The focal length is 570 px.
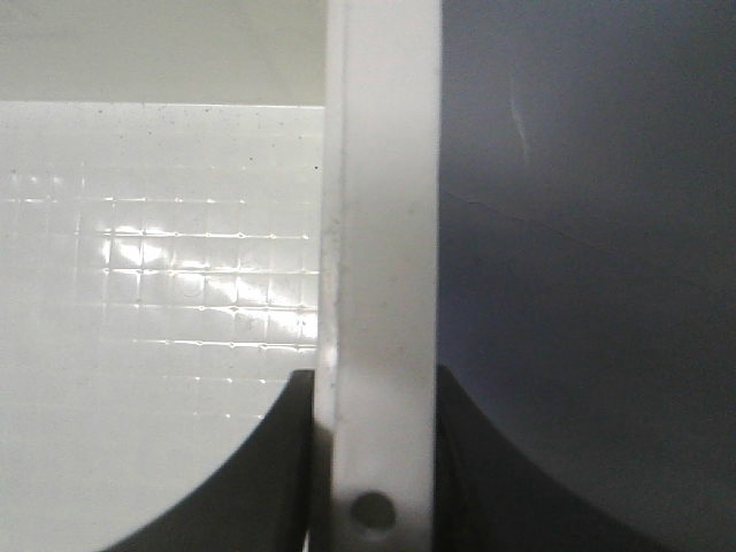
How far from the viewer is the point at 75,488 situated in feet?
1.00

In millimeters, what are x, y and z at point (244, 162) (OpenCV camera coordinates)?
(-65, -50, 302)

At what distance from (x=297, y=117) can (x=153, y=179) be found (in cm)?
8.5

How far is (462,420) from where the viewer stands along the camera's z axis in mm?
98

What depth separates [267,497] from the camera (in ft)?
0.25

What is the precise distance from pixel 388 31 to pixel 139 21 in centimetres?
16.8

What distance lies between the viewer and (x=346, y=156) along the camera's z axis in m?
0.09

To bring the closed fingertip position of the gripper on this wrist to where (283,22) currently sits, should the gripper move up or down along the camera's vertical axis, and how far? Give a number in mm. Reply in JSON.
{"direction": "up", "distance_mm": 115}

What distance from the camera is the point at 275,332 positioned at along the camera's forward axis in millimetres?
280

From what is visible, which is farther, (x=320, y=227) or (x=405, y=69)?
(x=320, y=227)

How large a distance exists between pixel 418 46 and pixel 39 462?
323 mm

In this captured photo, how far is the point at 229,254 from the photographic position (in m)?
0.30

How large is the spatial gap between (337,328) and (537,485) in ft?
0.13

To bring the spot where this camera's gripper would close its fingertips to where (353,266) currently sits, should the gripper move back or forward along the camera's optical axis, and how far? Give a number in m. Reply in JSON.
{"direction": "back", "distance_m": 0.024}

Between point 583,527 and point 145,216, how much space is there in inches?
11.29

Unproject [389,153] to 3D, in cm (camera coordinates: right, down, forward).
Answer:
(0.3, -1.6, 8.8)

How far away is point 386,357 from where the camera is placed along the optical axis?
99 mm

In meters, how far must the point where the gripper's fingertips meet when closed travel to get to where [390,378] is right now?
0.02

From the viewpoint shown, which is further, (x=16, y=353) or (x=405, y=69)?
(x=16, y=353)

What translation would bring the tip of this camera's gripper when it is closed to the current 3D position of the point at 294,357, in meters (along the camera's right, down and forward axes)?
(-0.036, 0.020, 0.162)

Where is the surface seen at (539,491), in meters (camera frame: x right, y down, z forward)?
(0.023, 0.031, 0.076)

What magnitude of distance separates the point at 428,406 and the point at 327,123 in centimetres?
5.0

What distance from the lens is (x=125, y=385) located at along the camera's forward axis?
0.955ft

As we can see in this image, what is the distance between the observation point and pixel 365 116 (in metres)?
0.09

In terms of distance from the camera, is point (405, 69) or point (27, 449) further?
point (27, 449)
